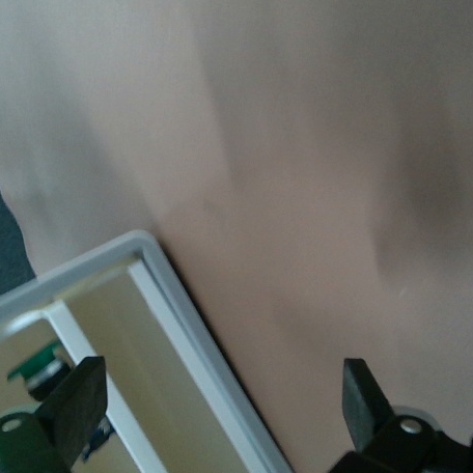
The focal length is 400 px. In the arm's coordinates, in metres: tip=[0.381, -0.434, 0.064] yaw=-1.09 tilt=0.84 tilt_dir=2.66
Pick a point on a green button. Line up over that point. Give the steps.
Green button: pixel (42, 368)
Where the gripper would land: (322, 294)
Gap right in the picture ≈ -0.152 m
Gap up in the picture ≈ -0.081 m
Picture right, in the arm's axes = (cos(yaw), sin(yaw)) = (cos(-1.09), sin(-1.09)) = (0.462, -0.887)
Picture up, in the arm's axes = (-sin(yaw), cos(yaw)) = (0.887, 0.462)
Move = gap right × picture right + gap up × picture up = -0.152 × (0.462, -0.887) + (-0.081) × (0.887, 0.462) = (-0.142, 0.097) m
New position = tip + move = (0.381, -0.434) + (-0.142, 0.097) = (0.239, -0.337) m
Distance to move = √((-0.142)² + 0.097²) = 0.172 m
Lined up before the move (within 0.02 m)? 0.172 ≥ 0.02, so no
